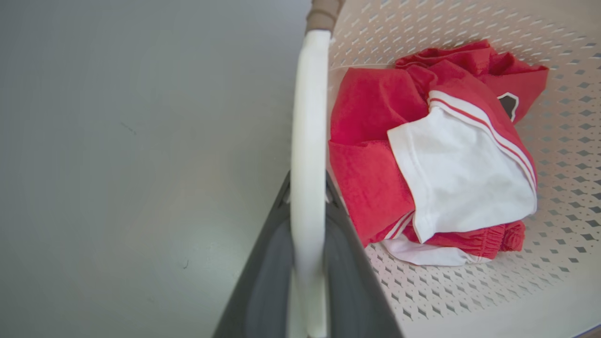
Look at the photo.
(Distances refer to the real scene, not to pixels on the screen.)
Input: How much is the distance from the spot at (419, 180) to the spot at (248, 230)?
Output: Roughly 16 cm
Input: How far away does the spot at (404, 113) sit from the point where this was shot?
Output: Roughly 16 cm
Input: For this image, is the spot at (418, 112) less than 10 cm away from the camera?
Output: No
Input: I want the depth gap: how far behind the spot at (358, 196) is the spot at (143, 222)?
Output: Roughly 5 cm
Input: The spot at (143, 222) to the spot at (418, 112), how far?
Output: Roughly 25 cm
